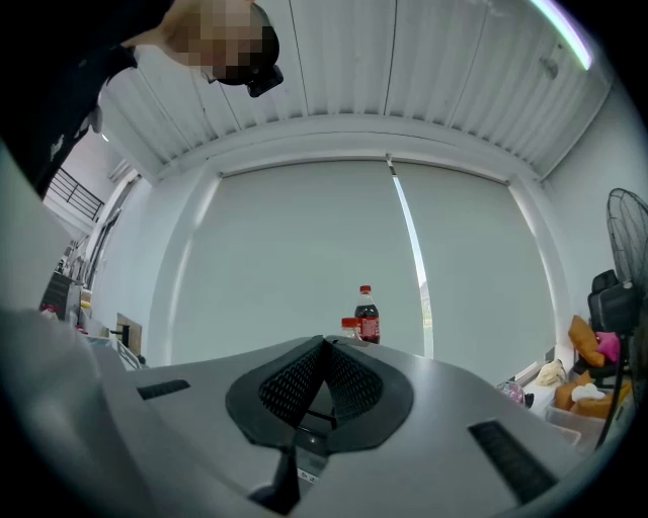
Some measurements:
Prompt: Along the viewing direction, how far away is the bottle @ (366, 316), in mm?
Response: Approx. 343 millimetres

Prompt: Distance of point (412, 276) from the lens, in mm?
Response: Approx. 827 millimetres

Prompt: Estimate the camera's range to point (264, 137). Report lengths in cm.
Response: Approx. 112.1 centimetres

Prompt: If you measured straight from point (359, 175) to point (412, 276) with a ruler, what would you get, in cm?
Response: Approx. 89.2 centimetres

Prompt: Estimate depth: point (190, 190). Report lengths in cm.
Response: Approx. 100.7 centimetres

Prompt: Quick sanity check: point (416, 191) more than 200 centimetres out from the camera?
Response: No

